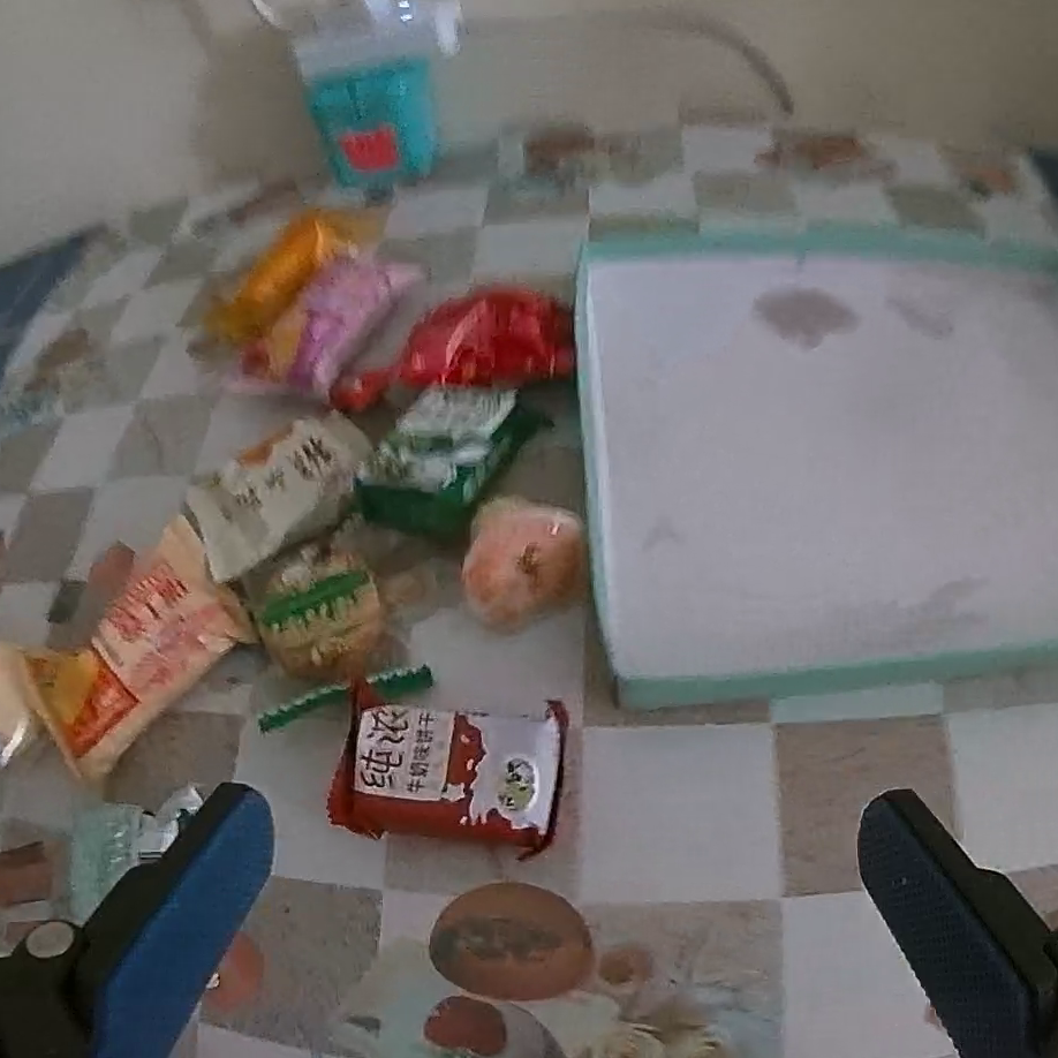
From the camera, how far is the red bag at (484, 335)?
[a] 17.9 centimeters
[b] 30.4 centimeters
b
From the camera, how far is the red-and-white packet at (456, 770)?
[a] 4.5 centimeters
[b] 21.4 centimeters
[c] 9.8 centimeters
b
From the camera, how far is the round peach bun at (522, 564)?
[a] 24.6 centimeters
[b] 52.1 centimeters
a
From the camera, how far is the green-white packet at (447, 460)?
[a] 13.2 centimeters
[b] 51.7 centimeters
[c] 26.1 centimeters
c
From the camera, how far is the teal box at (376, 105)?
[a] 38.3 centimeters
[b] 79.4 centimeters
a
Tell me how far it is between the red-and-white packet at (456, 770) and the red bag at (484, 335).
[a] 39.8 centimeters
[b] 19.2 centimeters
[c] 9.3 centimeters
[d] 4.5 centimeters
b
